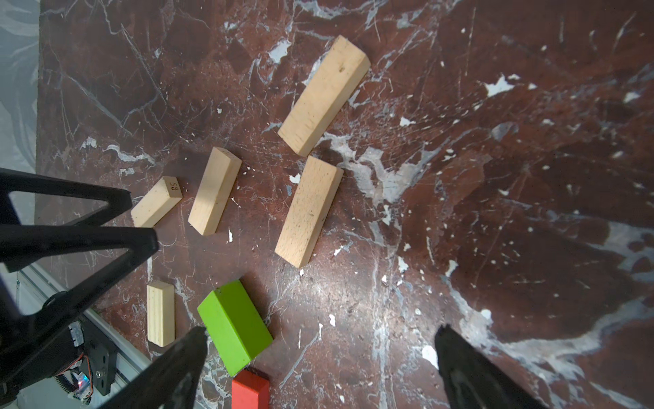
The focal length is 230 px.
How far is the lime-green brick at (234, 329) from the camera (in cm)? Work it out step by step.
Actual size ≈ 6.0 cm
Opposite edges: (213, 291), (252, 359)
Size in the image = √((252 − 213)² + (359 − 291)²) = 78 px
Depth = focal length × actual size / size in the image = 230 × 6.0 / 78 = 17.7 cm
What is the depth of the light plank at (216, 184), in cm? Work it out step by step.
Actual size ≈ 7.8 cm
Opposite edges: (199, 232), (228, 151)
Size in the image = √((228 − 199)² + (232 − 151)²) = 86 px
Depth = focal length × actual size / size in the image = 230 × 7.8 / 86 = 20.9 cm
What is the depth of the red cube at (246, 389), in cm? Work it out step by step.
Actual size ≈ 3.4 cm
Opposite edges: (231, 389), (268, 389)
Size in the image = 268 − 231 = 37 px
Depth = focal length × actual size / size in the image = 230 × 3.4 / 37 = 21.1 cm
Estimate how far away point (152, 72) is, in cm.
26.8
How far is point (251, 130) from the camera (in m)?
0.206
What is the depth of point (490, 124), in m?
0.130
